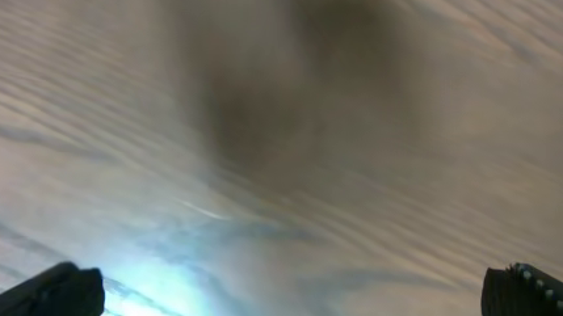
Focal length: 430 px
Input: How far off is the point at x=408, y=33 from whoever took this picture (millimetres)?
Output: 311 millimetres
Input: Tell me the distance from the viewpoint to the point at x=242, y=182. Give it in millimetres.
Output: 287 millimetres
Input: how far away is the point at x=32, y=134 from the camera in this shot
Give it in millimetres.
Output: 273 millimetres
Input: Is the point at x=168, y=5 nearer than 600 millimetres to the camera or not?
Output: yes
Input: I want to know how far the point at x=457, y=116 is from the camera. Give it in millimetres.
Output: 310 millimetres
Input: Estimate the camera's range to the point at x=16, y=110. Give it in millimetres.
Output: 274 millimetres
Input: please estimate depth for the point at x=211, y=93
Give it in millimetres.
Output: 289 millimetres
